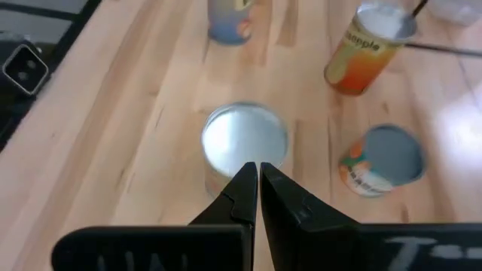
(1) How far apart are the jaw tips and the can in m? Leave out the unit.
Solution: 0.080
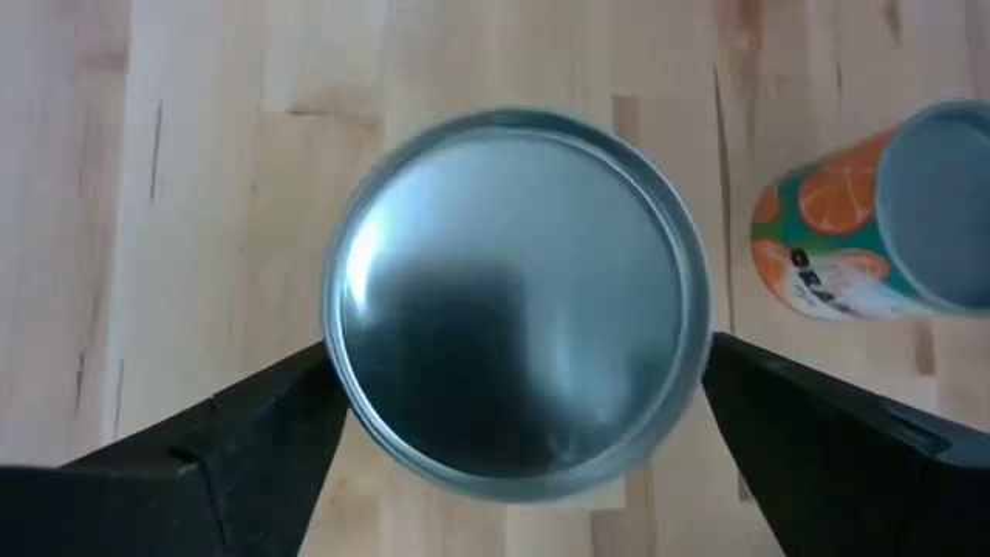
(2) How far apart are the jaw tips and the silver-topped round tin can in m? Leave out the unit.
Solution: 0.022
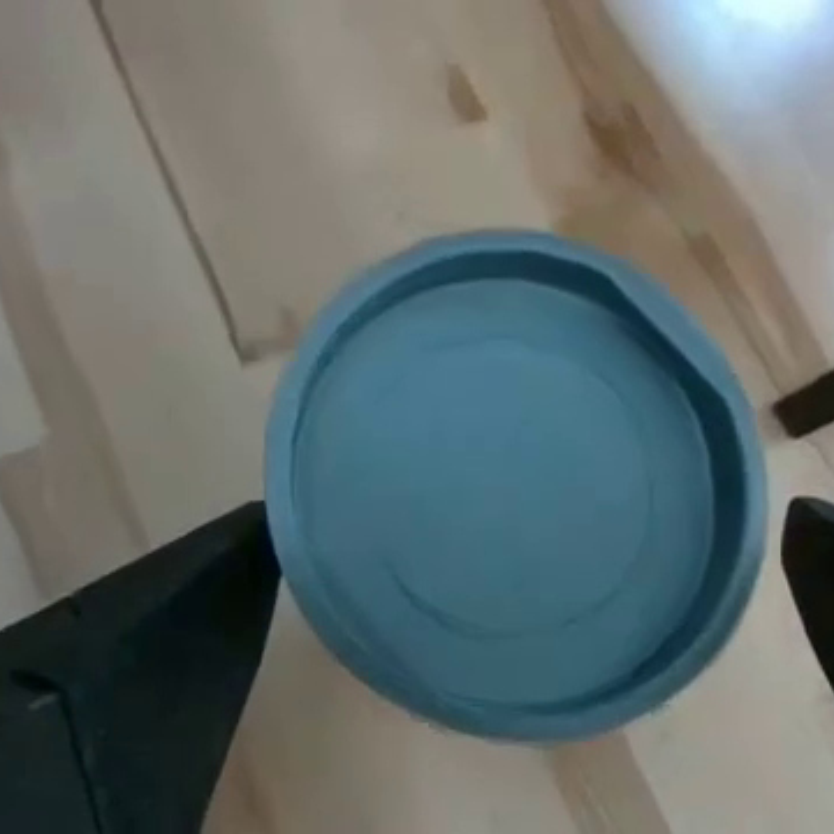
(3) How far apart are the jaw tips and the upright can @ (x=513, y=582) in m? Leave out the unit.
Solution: 0.017
